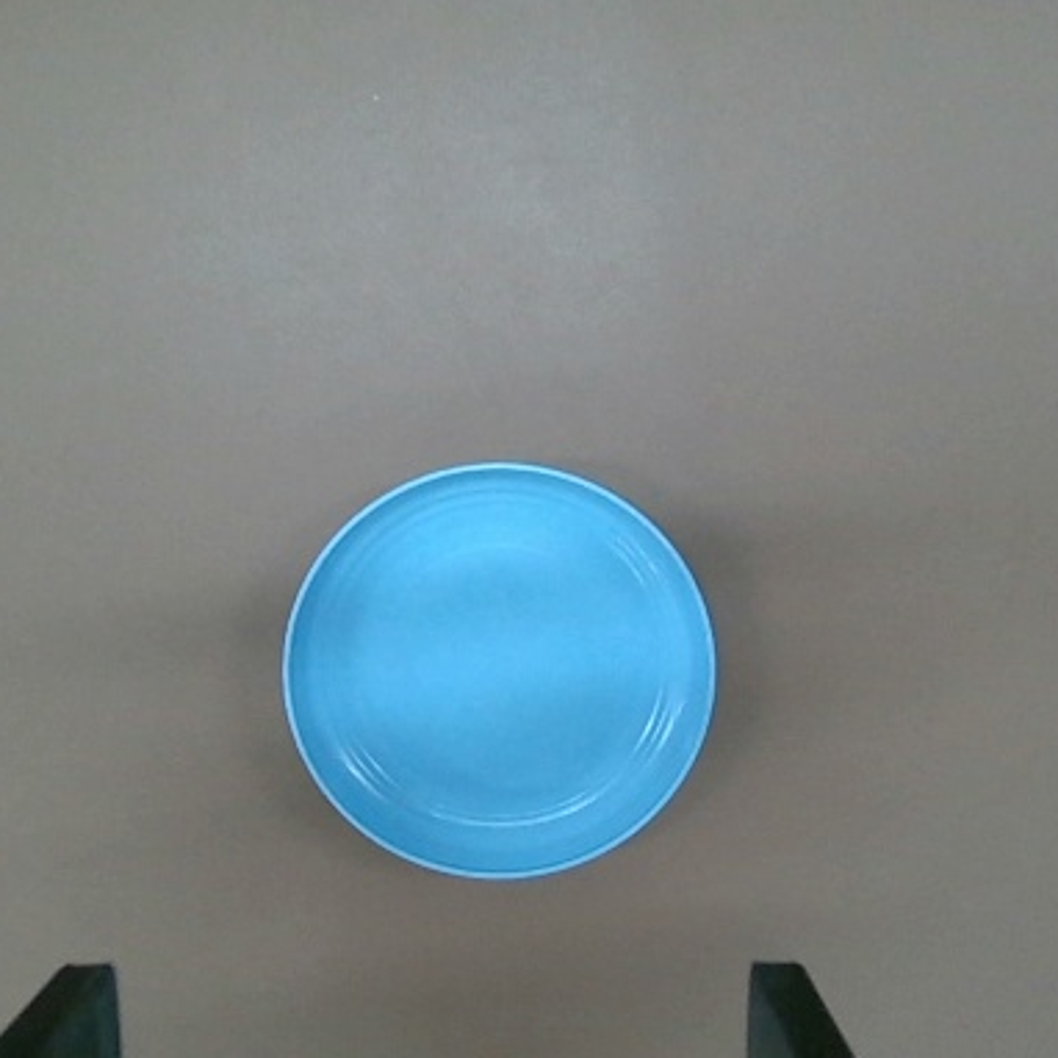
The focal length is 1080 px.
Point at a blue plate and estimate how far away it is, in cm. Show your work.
Location: (505, 655)
Edges: (286, 670), (713, 670)
Size in the image = 713 - 286 = 427 px
Actual size: about 19.6 cm
Distance from the camera = focal length * actual size / size in the image = 1080 * 19.6 / 427 = 49.6 cm
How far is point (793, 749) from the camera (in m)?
0.527
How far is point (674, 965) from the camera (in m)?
0.548
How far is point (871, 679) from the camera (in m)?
0.521
